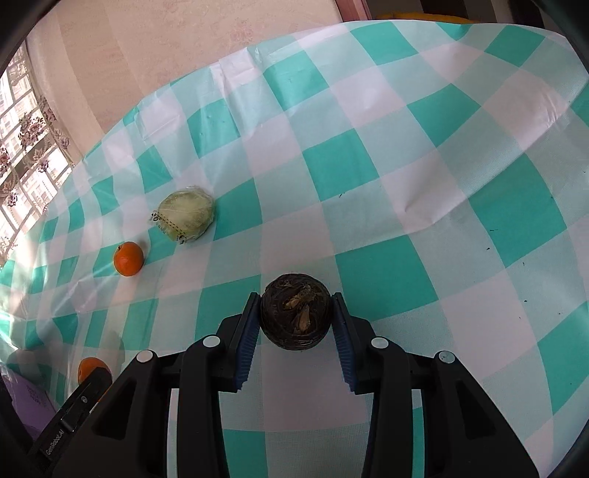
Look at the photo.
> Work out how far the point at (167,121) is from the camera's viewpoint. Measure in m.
0.221 m.
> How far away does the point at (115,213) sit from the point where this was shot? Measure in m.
0.271 m.
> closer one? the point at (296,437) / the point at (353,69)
The point at (296,437).
